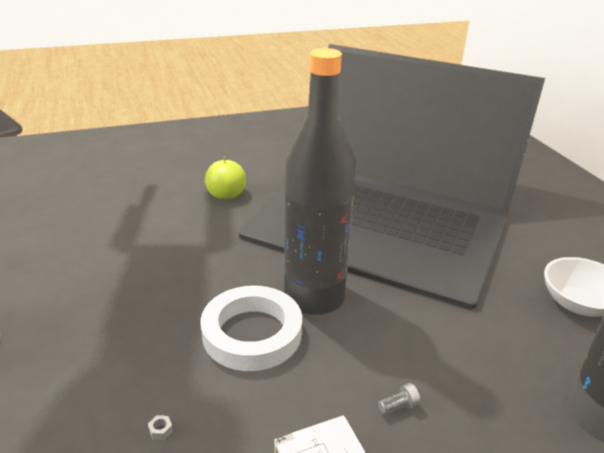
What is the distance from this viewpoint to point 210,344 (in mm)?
608

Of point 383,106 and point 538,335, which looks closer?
point 538,335

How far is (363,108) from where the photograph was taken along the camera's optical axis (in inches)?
36.17

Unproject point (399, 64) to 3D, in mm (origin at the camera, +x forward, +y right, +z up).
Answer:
(888, 152, 252)

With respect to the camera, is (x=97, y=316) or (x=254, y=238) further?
(x=254, y=238)

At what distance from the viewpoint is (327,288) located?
0.662m

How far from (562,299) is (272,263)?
36.2cm

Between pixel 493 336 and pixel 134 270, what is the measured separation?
0.453m

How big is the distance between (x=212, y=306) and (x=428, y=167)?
424 mm

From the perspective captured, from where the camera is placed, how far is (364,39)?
4.990m

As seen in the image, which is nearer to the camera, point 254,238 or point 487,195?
point 254,238

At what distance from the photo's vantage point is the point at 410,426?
55.2 centimetres

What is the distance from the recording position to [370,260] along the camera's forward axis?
756mm

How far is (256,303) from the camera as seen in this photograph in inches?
26.64

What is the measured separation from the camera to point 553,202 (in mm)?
918

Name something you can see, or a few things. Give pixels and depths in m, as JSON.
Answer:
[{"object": "bowl", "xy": [577, 285], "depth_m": 0.732}, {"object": "bolt", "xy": [401, 399], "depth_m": 0.559}]

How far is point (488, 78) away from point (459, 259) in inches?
11.03

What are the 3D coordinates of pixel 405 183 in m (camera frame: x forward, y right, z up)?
(0.908, 0.165, 0.068)
